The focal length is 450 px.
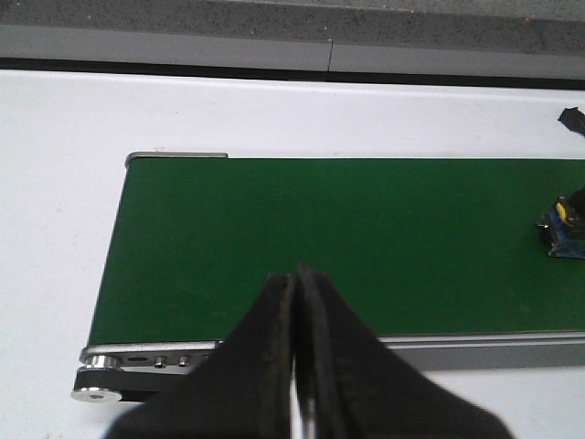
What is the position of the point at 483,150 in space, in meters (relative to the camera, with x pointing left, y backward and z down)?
(-0.203, -0.481, -0.052)

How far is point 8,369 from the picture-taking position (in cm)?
31.4

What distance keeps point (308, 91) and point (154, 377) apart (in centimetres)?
35.7

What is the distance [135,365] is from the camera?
0.27 meters

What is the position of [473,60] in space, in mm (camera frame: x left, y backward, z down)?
(-208, -522, -160)

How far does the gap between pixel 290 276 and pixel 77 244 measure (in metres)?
0.32

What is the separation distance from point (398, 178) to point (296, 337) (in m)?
0.27

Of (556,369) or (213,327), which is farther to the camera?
(556,369)

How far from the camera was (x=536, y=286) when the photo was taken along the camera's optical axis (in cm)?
30.5

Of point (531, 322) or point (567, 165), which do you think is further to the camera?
point (567, 165)

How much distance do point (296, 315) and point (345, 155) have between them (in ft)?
1.20

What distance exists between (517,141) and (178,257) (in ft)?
1.28

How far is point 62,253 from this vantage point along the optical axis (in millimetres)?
369

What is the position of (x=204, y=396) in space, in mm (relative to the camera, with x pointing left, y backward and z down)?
(13, -64, 28)

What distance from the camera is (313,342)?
88 millimetres

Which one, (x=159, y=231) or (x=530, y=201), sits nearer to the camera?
(x=159, y=231)

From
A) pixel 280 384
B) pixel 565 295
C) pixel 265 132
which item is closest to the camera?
pixel 280 384

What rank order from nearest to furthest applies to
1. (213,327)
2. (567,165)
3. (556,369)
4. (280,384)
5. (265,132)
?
(280,384) < (213,327) < (556,369) < (567,165) < (265,132)

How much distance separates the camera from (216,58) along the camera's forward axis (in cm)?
51.4

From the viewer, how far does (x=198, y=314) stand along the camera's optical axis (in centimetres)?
27.8

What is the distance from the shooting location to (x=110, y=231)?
38.6 centimetres

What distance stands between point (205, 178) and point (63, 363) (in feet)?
0.54

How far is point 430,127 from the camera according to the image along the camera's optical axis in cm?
49.8
